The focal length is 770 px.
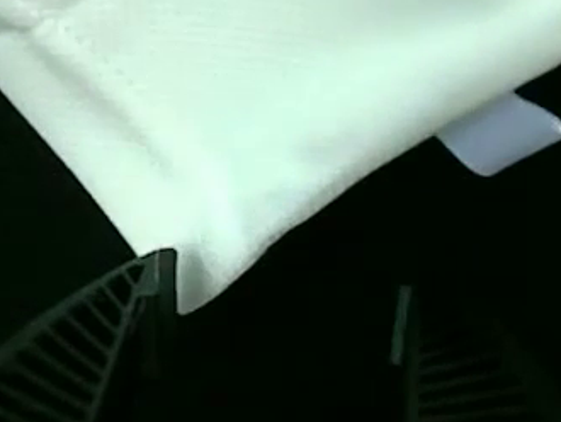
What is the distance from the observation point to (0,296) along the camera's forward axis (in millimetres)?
166

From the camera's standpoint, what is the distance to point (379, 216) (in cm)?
16.6

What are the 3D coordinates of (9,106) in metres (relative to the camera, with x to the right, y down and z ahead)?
(-0.052, -0.020, 0.145)

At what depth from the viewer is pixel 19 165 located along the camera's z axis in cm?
15.2

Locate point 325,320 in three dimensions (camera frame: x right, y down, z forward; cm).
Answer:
(1.0, 2.4, 17.7)

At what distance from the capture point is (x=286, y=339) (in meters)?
0.179

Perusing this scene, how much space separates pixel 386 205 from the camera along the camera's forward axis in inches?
6.49

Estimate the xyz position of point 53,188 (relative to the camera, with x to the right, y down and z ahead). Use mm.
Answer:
(-46, -5, 155)

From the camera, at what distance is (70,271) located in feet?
0.537

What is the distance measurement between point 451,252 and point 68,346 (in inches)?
3.67

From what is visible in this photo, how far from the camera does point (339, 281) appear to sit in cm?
17.3

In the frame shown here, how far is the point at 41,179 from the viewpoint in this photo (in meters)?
0.154

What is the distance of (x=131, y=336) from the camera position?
0.112 meters

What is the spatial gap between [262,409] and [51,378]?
0.096 metres
